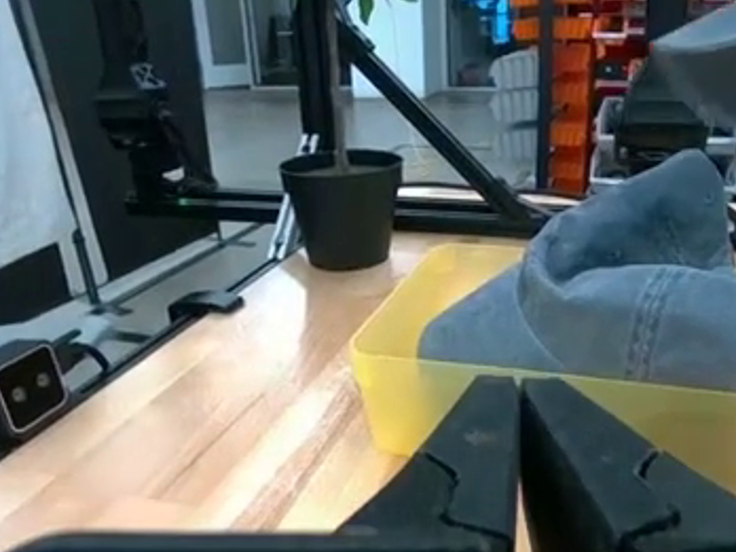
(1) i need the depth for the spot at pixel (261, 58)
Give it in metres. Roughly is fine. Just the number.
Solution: 4.69
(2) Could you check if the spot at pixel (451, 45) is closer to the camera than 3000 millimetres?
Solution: no
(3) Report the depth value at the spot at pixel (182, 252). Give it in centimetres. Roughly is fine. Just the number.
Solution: 319
